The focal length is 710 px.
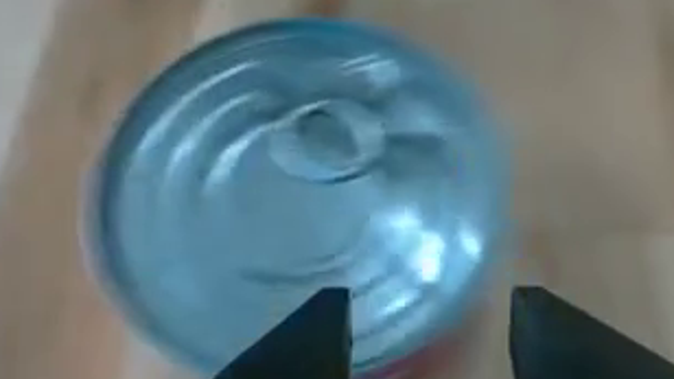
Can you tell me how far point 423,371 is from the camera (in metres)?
0.159

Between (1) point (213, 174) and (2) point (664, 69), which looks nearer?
(1) point (213, 174)

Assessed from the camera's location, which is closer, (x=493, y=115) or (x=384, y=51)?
(x=384, y=51)

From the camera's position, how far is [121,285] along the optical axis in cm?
14.1

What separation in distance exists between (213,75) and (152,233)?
3.8 centimetres

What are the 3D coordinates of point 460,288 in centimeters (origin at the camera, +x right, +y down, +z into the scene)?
(2.4, 1.9, 13.3)

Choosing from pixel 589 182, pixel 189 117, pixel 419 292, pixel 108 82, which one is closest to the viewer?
pixel 419 292

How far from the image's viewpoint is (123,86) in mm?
203

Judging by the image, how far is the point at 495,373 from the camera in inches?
6.19

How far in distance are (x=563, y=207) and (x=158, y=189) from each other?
9.7 cm

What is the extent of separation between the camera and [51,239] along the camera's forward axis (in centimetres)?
18.1

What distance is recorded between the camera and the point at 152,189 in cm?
14.8

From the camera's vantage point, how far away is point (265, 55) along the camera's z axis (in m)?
0.159

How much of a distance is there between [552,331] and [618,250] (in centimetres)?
9.2

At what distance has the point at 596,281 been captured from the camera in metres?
0.165

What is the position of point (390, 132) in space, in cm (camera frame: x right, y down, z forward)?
(1.1, -1.2, 15.0)

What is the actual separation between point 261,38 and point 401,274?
0.063 m

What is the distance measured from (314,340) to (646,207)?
12.1 centimetres

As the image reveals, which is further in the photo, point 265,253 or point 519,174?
point 519,174

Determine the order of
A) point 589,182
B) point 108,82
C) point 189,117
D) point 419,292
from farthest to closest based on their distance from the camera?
point 108,82 > point 589,182 > point 189,117 > point 419,292

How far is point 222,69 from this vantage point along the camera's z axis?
0.519 feet

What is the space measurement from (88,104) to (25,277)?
0.169ft

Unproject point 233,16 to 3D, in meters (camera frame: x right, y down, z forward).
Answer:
(-0.031, -0.051, 0.212)
